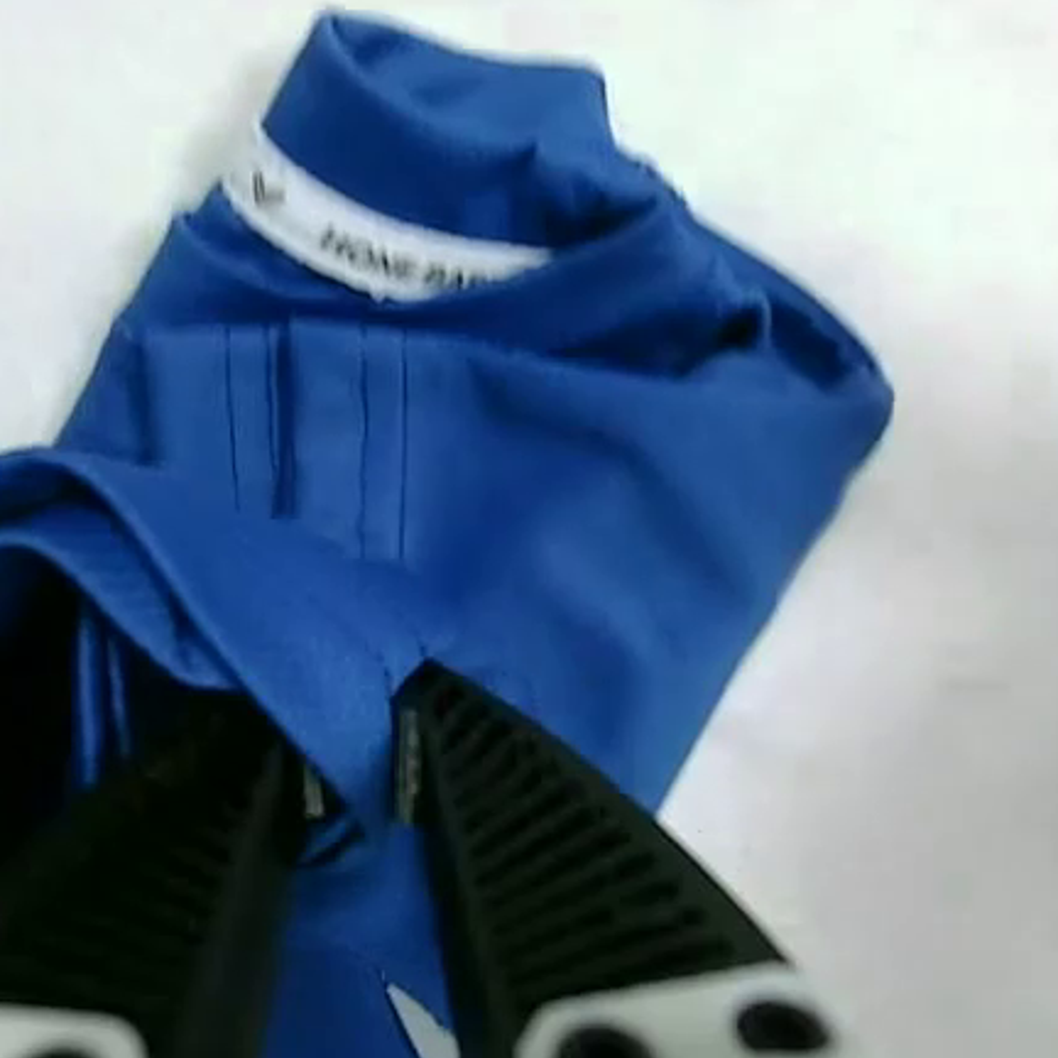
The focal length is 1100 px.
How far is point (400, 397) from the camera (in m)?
0.176
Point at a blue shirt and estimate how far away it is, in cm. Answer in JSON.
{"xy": [645, 439], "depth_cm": 17.3}
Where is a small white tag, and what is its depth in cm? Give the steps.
Pixel: (361, 248)
Edges: (225, 174), (482, 283)
Size in pixels = √((482 − 225)² + (283 − 174)²) = 279 px
Real size ≈ 4.8 cm
Depth = focal length × real size / size in pixels = 1100 × 4.8 / 279 = 18.9 cm
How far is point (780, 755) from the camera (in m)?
0.204
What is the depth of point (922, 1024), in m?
0.210
